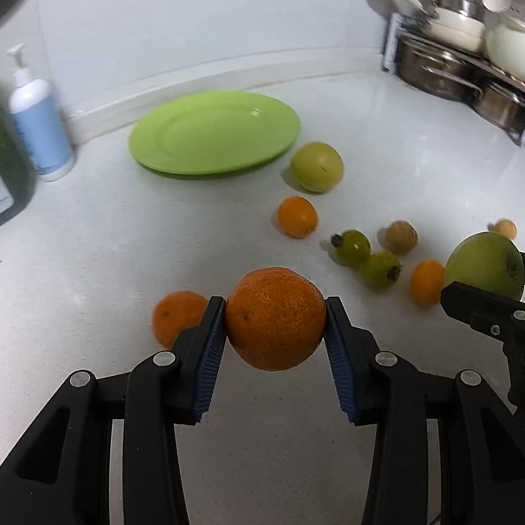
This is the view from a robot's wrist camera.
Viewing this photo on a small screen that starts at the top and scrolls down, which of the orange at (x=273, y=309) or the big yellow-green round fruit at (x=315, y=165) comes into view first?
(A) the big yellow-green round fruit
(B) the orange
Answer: A
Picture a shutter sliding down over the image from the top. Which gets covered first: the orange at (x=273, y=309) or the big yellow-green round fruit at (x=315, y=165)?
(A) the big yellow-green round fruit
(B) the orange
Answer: A
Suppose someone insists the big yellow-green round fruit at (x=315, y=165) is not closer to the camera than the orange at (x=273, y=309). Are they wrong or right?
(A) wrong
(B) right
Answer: B
